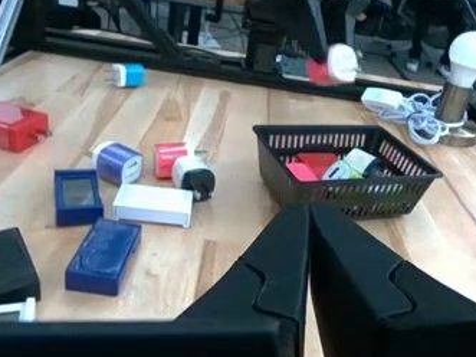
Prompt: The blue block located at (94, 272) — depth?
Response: 30.0 centimetres, roughly.

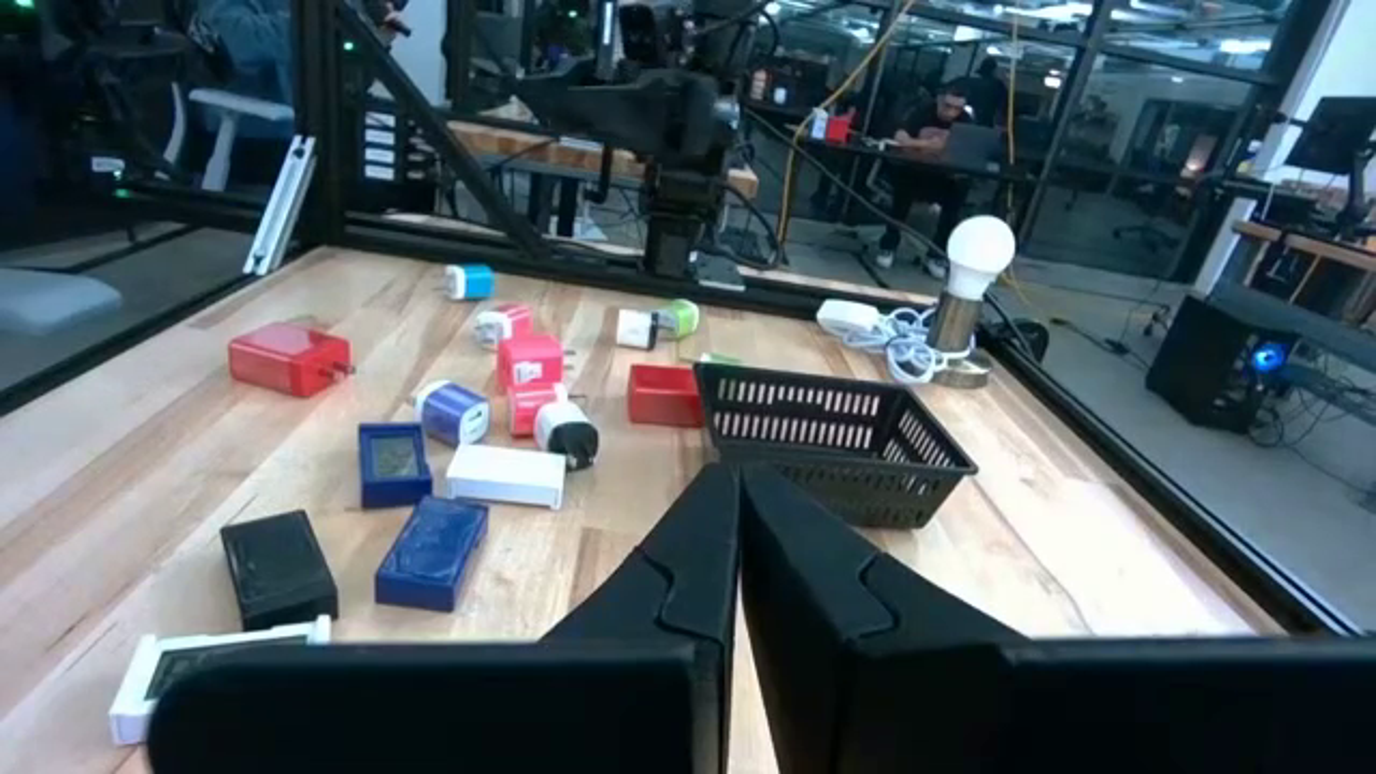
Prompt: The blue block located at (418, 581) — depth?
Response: 30.0 centimetres, roughly.

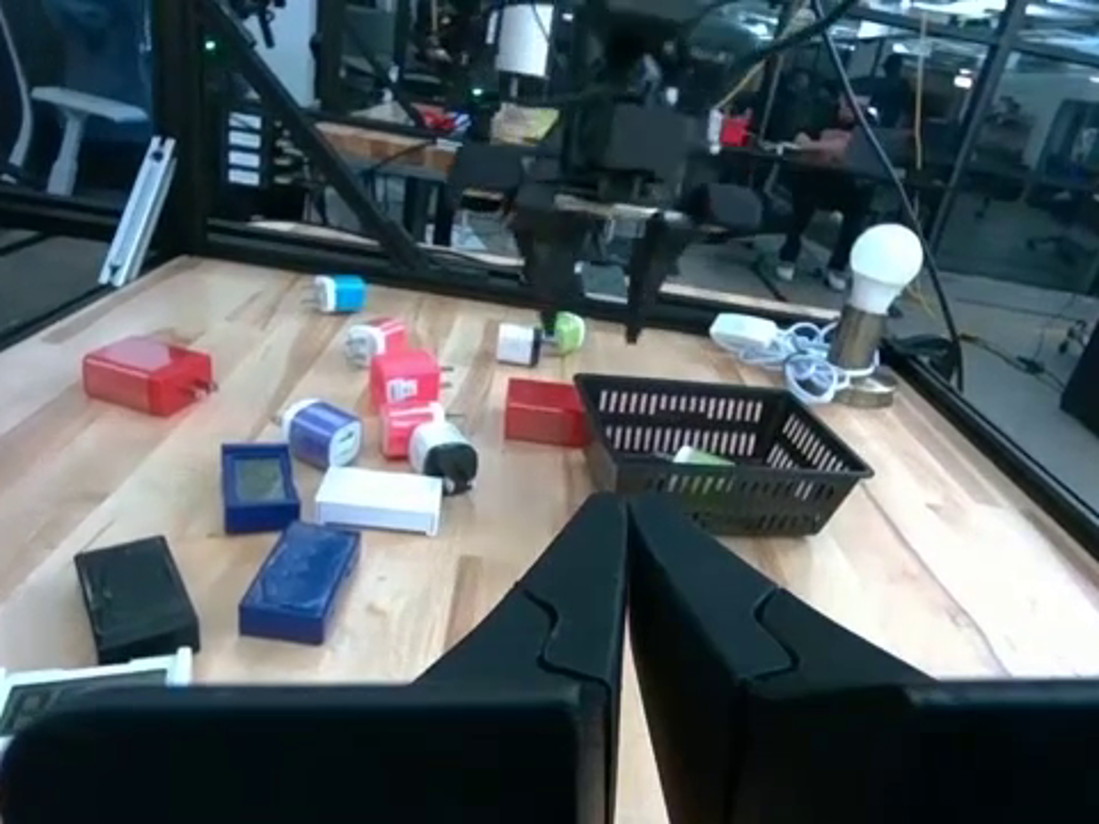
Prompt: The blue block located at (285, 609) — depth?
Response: 29.9 centimetres, roughly.

